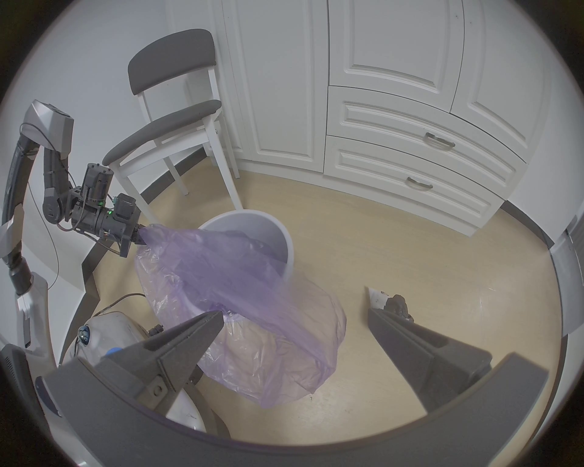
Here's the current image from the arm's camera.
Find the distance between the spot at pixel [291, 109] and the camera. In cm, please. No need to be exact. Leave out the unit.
51
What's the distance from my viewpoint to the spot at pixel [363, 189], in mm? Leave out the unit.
655
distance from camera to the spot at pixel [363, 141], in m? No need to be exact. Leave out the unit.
0.49
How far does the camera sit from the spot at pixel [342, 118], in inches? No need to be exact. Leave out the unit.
18
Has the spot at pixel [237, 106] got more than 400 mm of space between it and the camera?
yes
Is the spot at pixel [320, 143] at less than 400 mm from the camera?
no
